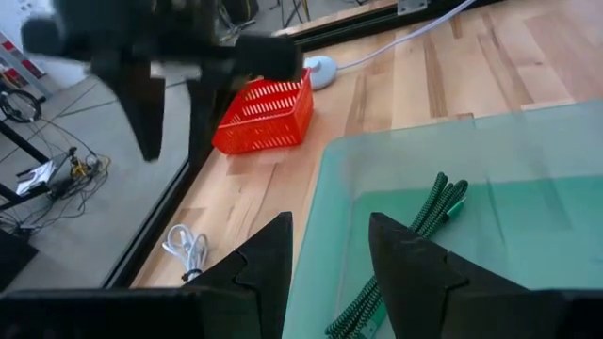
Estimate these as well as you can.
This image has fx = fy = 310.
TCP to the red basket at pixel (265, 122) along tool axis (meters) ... 0.277
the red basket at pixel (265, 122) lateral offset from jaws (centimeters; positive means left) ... +5.9
